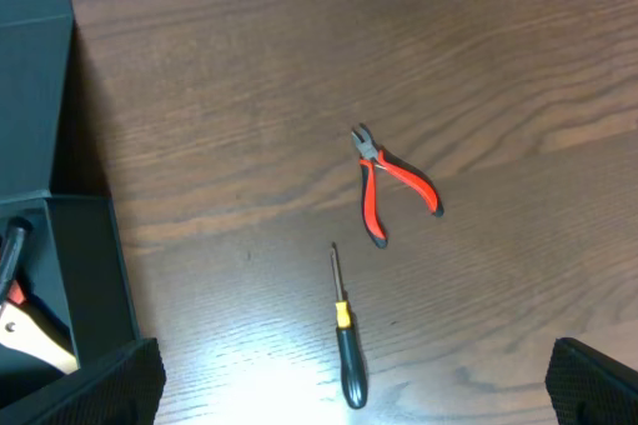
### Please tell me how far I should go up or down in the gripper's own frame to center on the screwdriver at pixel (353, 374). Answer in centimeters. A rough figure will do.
Shift 21 cm down.

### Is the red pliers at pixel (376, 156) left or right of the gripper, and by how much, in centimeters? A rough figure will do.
From here, 2 cm to the right.

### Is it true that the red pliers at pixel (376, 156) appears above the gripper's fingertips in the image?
Yes.

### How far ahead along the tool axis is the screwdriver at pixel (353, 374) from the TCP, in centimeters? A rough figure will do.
Around 21 cm forward.

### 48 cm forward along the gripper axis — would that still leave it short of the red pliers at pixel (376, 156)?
no

